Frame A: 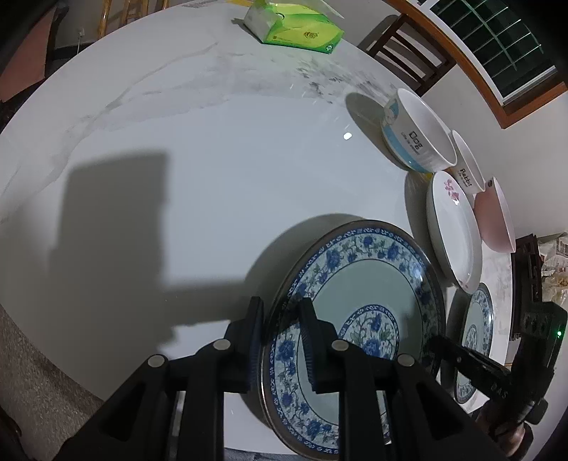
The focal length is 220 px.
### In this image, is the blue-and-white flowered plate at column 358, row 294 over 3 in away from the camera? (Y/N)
Y.

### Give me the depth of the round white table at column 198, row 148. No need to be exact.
6 in.

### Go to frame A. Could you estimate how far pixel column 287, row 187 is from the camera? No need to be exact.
6 in.

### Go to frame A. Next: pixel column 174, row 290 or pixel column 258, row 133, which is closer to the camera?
Pixel column 174, row 290.

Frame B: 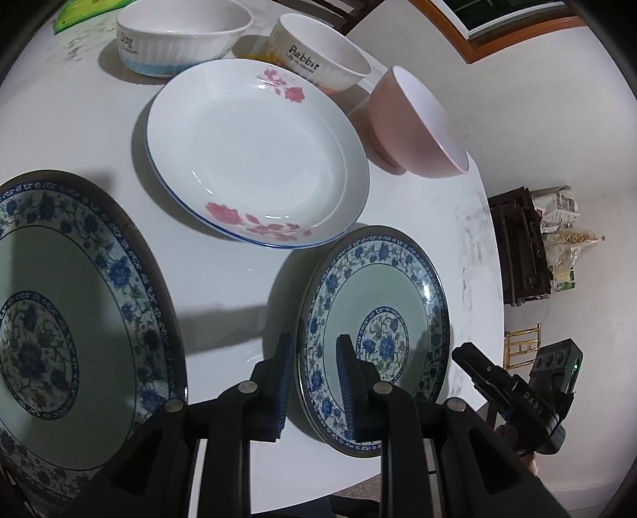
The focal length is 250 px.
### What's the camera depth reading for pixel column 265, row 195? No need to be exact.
6 in.

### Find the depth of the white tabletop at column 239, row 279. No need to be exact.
6 in.

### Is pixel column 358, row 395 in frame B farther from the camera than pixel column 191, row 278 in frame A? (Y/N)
N.

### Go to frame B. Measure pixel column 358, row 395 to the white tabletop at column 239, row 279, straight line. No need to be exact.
4 in.

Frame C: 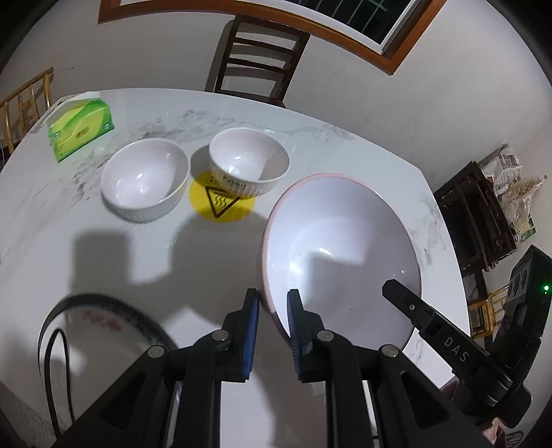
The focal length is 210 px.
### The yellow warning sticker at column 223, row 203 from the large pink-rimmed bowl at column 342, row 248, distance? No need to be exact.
7 in.

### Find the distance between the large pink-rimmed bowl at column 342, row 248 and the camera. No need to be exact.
8 in.

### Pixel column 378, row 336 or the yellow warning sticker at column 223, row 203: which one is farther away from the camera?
The yellow warning sticker at column 223, row 203.

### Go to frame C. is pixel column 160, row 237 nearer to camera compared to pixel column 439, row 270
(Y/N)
Y.

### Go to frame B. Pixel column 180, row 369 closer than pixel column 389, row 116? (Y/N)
Y.

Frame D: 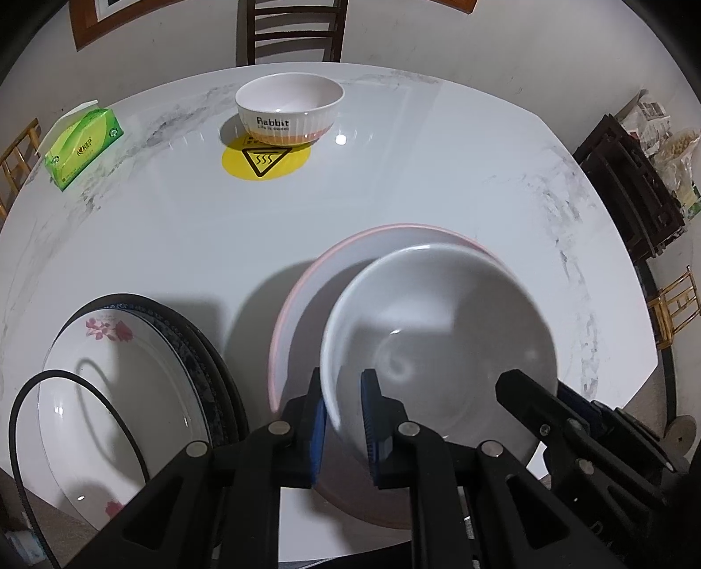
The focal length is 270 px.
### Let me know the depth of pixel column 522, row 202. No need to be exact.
12 in.

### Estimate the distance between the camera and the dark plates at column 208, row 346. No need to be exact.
6 in.

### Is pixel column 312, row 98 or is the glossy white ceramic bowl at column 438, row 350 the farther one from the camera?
Pixel column 312, row 98.

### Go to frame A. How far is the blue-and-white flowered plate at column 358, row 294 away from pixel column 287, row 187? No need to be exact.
4 in.

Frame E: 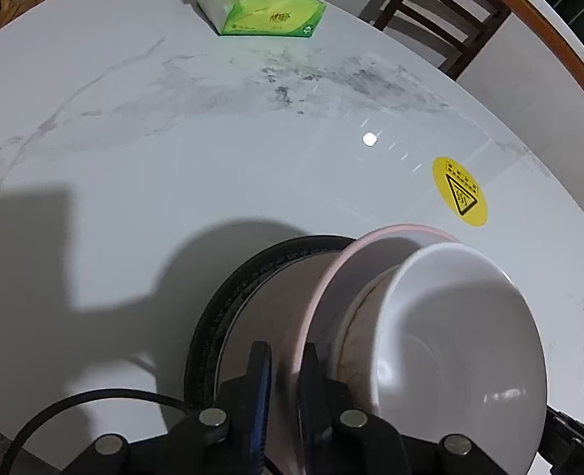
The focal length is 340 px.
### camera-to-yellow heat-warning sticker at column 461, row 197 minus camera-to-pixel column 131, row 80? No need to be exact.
4 in.

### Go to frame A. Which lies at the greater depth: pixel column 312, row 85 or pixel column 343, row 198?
Pixel column 312, row 85.

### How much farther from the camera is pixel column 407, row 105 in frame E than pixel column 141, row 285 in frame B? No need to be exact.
13 in.

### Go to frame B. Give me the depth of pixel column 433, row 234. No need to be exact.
12 in.

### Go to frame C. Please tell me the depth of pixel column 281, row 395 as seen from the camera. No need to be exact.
8 in.

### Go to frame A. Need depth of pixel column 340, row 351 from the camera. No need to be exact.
3 in.

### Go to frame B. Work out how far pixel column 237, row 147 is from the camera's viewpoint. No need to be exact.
6 in.

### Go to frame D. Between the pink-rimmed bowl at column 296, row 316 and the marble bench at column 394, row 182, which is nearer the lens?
The pink-rimmed bowl.

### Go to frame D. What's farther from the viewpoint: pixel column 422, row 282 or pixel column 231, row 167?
Pixel column 231, row 167.

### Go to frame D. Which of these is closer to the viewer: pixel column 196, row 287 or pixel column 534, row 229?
Pixel column 196, row 287.

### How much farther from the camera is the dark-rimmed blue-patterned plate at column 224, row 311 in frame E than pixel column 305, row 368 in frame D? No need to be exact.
2 in.

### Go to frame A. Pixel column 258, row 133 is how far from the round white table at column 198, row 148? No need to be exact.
2 in.

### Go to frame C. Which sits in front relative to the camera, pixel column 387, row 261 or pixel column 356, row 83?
Pixel column 387, row 261.

